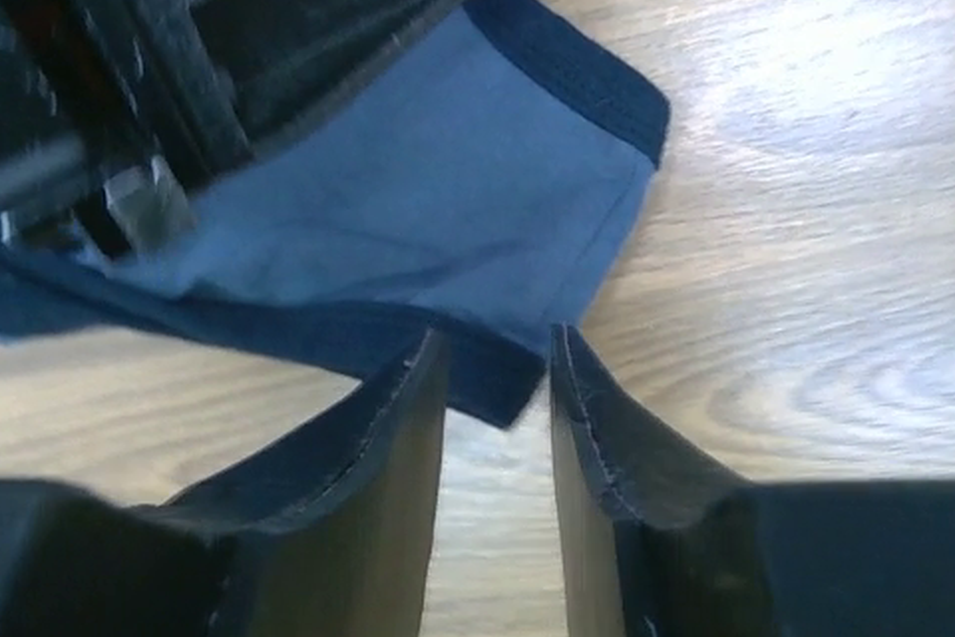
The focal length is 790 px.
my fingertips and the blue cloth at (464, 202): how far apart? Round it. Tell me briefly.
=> The distance from the fingertips to the blue cloth at (464, 202) is 0.05 m.
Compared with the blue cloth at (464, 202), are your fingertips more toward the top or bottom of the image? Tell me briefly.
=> The fingertips are nearer the bottom of the image than the blue cloth at (464, 202).
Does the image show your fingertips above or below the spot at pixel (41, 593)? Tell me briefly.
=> In the image, the fingertips are above the spot at pixel (41, 593).
